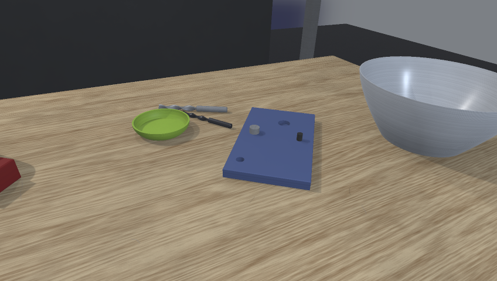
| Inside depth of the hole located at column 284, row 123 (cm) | 0.4 cm |
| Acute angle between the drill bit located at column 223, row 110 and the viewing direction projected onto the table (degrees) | 90 deg |
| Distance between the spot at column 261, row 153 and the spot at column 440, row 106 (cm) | 16.0 cm |
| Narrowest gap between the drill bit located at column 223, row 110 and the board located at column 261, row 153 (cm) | 3.0 cm |
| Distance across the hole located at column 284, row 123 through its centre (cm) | 1.4 cm |
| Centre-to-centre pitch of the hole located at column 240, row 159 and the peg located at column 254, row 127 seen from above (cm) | 5.5 cm |
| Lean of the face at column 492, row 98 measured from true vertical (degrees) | 26 deg |
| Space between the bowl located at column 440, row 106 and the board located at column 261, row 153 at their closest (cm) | 6.0 cm |
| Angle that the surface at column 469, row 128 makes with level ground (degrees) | 66 deg |
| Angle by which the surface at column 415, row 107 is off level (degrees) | 74 deg |
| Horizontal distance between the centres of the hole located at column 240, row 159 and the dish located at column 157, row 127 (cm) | 11.3 cm |
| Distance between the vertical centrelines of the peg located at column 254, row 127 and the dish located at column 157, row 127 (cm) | 10.5 cm |
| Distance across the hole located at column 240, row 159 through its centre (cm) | 0.8 cm |
